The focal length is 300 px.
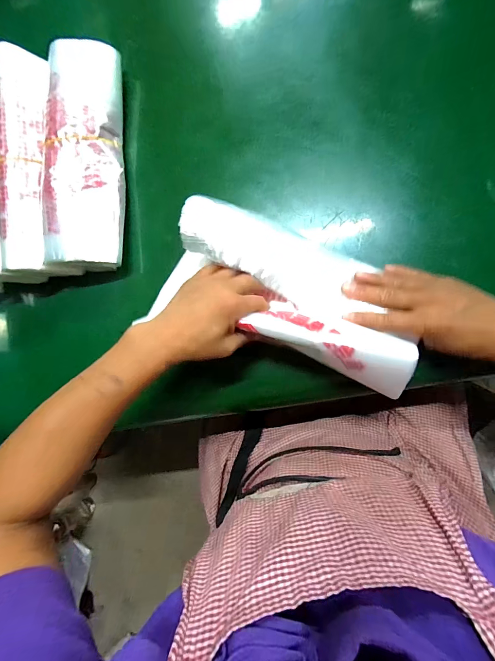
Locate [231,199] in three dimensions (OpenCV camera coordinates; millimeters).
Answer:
(-21, -169, 390)

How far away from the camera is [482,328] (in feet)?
0.890

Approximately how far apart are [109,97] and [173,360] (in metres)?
0.385

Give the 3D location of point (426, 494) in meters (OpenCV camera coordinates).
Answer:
(0.154, 0.141, 0.259)

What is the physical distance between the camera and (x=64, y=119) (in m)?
0.386

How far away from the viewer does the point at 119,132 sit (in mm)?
418

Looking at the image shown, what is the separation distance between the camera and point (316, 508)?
245 millimetres

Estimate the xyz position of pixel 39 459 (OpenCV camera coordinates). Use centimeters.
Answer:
(-16.0, 9.9, 23.1)

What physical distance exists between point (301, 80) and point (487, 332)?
375mm

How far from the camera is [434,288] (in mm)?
295

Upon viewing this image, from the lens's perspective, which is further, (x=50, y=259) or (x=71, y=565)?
(x=71, y=565)

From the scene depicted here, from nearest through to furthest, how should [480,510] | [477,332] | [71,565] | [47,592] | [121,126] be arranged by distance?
[47,592] < [477,332] < [480,510] < [121,126] < [71,565]

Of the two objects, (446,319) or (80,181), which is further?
(80,181)

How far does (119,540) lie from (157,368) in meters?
1.152

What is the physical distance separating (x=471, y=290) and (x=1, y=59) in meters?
0.644

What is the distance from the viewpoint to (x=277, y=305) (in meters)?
0.339

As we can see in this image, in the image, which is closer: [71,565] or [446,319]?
[446,319]

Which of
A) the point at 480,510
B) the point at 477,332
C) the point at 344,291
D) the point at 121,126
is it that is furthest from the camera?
the point at 121,126

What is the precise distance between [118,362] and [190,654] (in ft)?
0.664

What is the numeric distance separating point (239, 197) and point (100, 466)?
1.116 metres

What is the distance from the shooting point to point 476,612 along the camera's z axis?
0.174 m

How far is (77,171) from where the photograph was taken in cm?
39.0

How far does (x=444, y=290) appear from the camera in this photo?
0.959 ft
